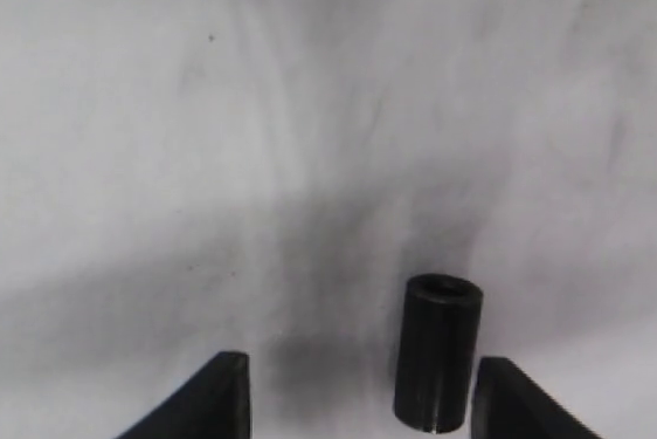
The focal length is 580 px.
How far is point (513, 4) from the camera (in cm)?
12.1
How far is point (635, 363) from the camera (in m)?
0.160
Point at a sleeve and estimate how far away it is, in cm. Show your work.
Pixel: (438, 352)
Edge pixels: (426, 432), (446, 275)
Size in the image = √((446 - 426)² + (432 - 275)²) = 158 px
Real size ≈ 3.6 cm
Distance = focal length · real size / size in the image = 580 · 3.6 / 158 = 13.2 cm
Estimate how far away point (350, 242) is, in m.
0.130
